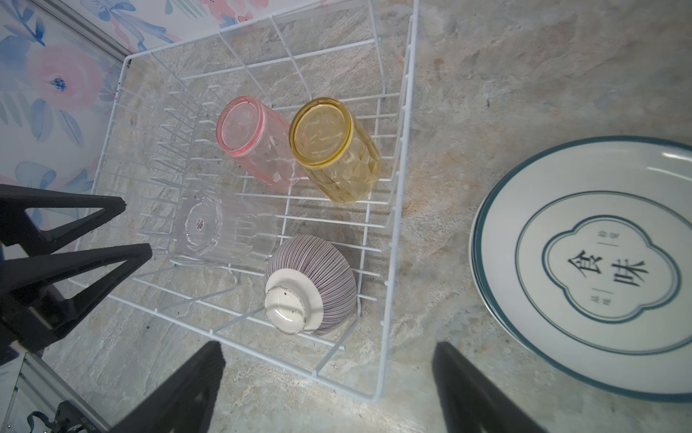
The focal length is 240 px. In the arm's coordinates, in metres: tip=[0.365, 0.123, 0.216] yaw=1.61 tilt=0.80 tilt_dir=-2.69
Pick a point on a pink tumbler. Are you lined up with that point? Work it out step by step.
Pink tumbler: pixel (251, 127)
Where the gripper would land if lowered straight down: (392, 305)
Gap right in the picture ~ -0.118 m
Gap up in the picture ~ 0.175 m
Picture right, in the arm's axes = (cos(yaw), sin(yaw)) = (cos(1.61), sin(1.61)) = (-0.039, 0.999)
Picture up, in the arm's axes = (-sin(yaw), cos(yaw)) = (-0.999, -0.039)
Move = gap right * picture right + gap up * picture up = -0.118 * (-0.039, 0.999) + 0.175 * (-0.999, -0.039) = (-0.170, -0.125) m
Target = tip + move = (0.365, 0.123) + (-0.170, -0.125) = (0.195, -0.002) m
Distance to move = sqrt((-0.170)**2 + (-0.125)**2) = 0.211 m
Lined up (within 0.02 m)? 0.211 >= 0.02, so no
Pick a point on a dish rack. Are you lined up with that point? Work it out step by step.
Dish rack: pixel (337, 48)
Where the gripper would land if lowered straight down: (392, 305)
Gap right in the picture ~ -0.045 m
Gap up in the picture ~ 0.312 m
Picture right, in the arm's axes = (cos(yaw), sin(yaw)) = (cos(1.61), sin(1.61)) = (-0.039, 0.999)
Picture up, in the arm's axes = (-sin(yaw), cos(yaw)) = (-0.999, -0.039)
Move = gap right * picture right + gap up * picture up = -0.045 * (-0.039, 0.999) + 0.312 * (-0.999, -0.039) = (-0.310, -0.057) m
Target = tip + move = (0.365, 0.123) + (-0.310, -0.057) = (0.055, 0.066) m
Distance to move = sqrt((-0.310)**2 + (-0.057)**2) = 0.315 m
Lined up (within 0.02 m)? 0.315 >= 0.02, so no
